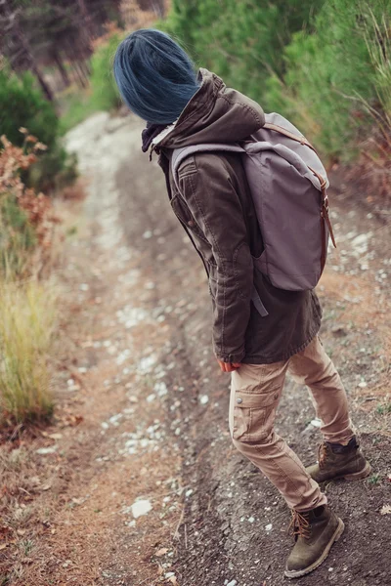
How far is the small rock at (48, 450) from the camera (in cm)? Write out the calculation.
Edge pixels: (36, 452), (57, 447)
Physical size: about 15.4 cm
Size in pixels = sqrt((57 - 36)^2 + (452 - 447)^2) = 22 px
Focal length: about 520 px
Depth = focal length * physical size / size in pixels = 520 * 15.4 / 22 = 364.0 cm
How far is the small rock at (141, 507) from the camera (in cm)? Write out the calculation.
Edge pixels: (131, 512), (151, 503)
Physical size: about 12.9 cm
Size in pixels = sqrt((151 - 131)^2 + (512 - 503)^2) = 22 px
Depth = focal length * physical size / size in pixels = 520 * 12.9 / 22 = 304.9 cm
